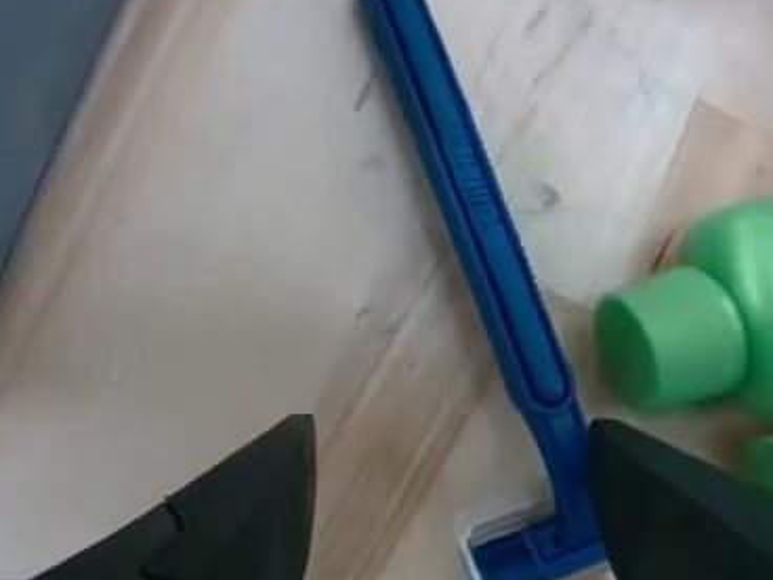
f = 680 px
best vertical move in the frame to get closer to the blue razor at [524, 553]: down
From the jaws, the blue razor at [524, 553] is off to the right as seen in the photo.
